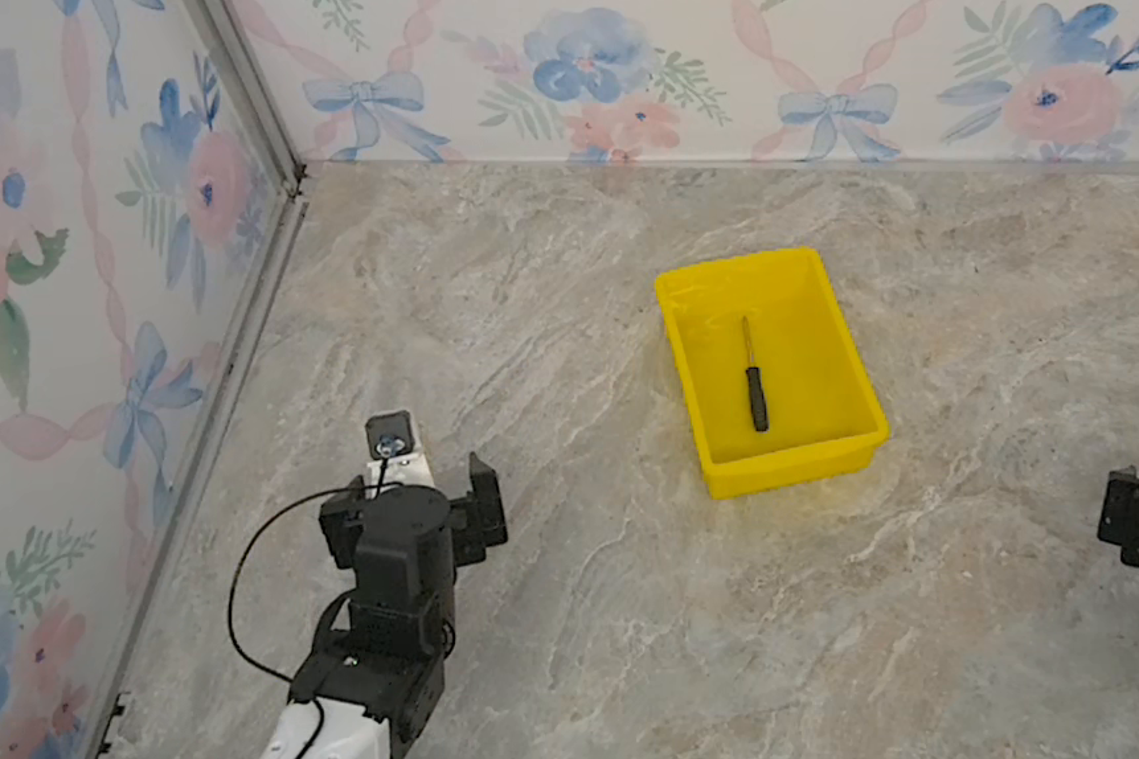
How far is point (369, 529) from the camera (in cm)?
65.0
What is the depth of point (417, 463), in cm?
76.0
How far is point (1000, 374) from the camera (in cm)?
104.1
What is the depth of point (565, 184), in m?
1.212
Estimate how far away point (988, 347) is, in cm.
106.5
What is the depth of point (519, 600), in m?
0.892
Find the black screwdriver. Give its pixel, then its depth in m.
(754, 372), 1.029 m
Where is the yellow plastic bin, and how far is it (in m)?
(827, 415), 0.988 m
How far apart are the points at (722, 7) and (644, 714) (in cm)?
71.3
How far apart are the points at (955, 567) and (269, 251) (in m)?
0.870
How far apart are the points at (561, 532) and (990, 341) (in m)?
0.494
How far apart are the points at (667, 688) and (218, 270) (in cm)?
68.8
